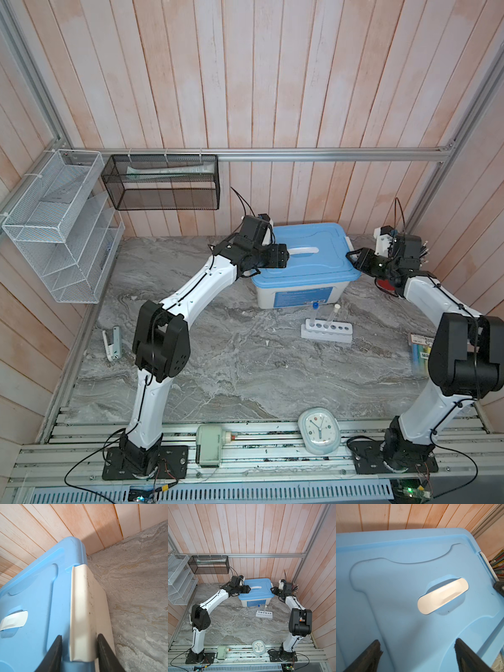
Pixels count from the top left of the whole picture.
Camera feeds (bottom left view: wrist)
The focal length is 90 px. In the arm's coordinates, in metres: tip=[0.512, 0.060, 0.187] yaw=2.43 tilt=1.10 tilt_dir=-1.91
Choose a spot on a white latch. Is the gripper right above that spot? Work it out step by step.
White latch: at (82, 606)
Spot straight below the gripper: (78, 639)
Gap right in the image ≈ 0.013 m
Gap up in the image ≈ 0.028 m
Image right, in the arm's axes = (cos(yaw), sin(yaw)) = (cos(2.43), sin(2.43)) = (-0.757, 0.653)
Image up, in the arm's axes = (-sin(yaw), cos(yaw)) = (-0.653, -0.757)
Move = gap right × image right + gap up × image up = 0.013 × (-0.757, 0.653) + 0.028 × (-0.653, -0.757) = (-0.028, -0.013) m
New position = tip + move = (0.512, 0.060) + (-0.028, -0.013) = (0.484, 0.047) m
Length of the move = √((-0.028)² + (-0.013)²) = 0.031 m
Lined up (within 0.02 m)? 0.031 ≥ 0.02, so no
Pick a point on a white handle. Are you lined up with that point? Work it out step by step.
White handle: at (12, 620)
Spot straight below the gripper: (78, 639)
Gap right in the image ≈ -0.149 m
Gap up in the image ≈ 0.034 m
Image right, in the arm's axes = (cos(yaw), sin(yaw)) = (cos(2.43), sin(2.43)) = (-0.757, 0.653)
Image up, in the arm's axes = (-sin(yaw), cos(yaw)) = (-0.653, -0.757)
Move = gap right × image right + gap up × image up = -0.149 × (-0.757, 0.653) + 0.034 × (-0.653, -0.757) = (0.091, -0.123) m
New position = tip + move = (0.512, 0.060) + (0.091, -0.123) = (0.603, -0.063) m
Length of the move = √(0.091² + (-0.123)²) = 0.153 m
Lined up (within 0.02 m)? 0.153 ≥ 0.02, so no
